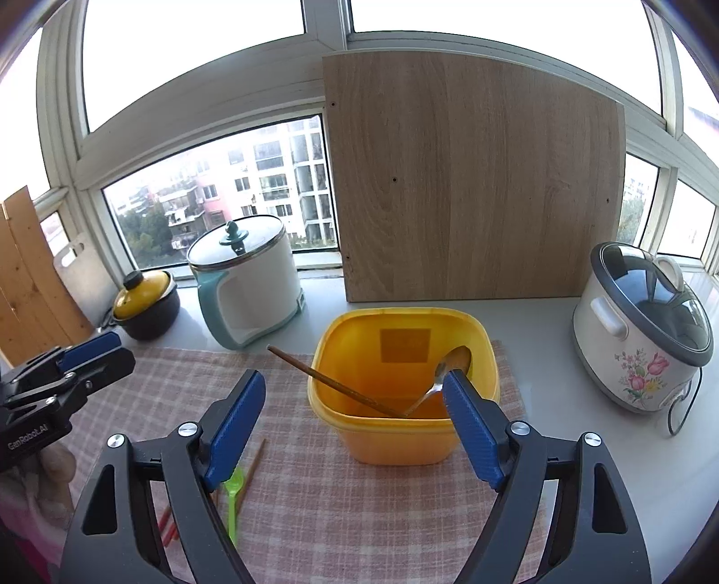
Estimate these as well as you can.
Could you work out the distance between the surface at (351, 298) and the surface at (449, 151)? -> 29 cm
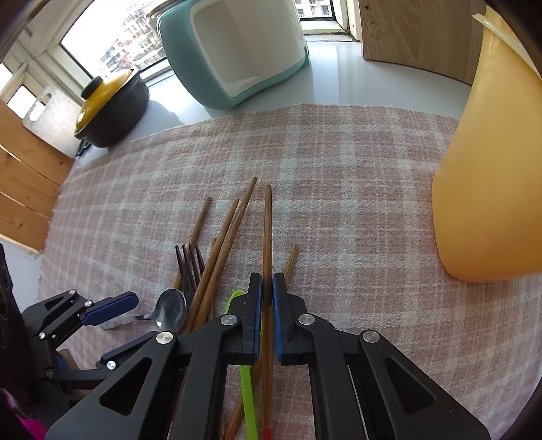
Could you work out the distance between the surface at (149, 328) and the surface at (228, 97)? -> 23 cm
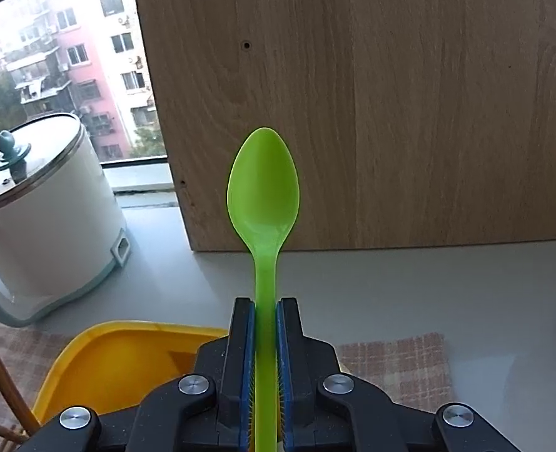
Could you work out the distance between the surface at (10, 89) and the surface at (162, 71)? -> 33 cm
